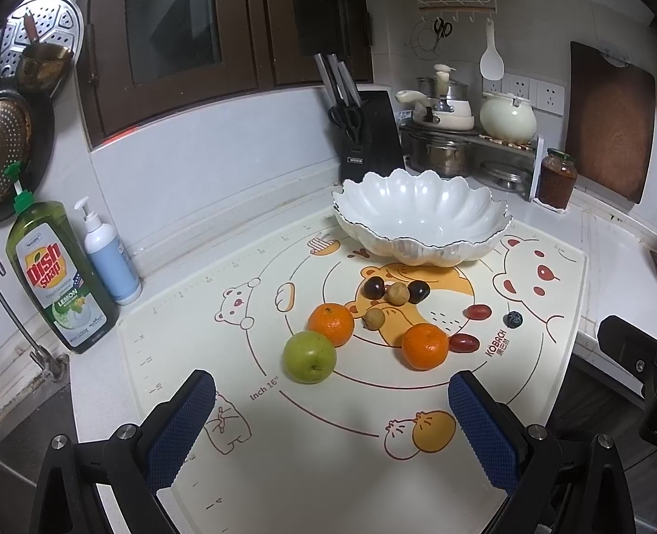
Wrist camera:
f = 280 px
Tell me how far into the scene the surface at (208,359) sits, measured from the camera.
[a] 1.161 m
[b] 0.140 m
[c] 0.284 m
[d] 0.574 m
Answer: c
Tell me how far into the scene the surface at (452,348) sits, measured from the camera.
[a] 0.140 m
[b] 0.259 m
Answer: b
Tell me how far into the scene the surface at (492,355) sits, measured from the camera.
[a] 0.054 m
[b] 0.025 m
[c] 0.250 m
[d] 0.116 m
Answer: c
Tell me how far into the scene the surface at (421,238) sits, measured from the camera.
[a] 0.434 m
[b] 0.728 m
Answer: a
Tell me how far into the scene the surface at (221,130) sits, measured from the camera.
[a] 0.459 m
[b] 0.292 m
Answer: a
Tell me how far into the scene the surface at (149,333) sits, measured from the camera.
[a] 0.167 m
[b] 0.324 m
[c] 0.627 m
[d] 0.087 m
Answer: b
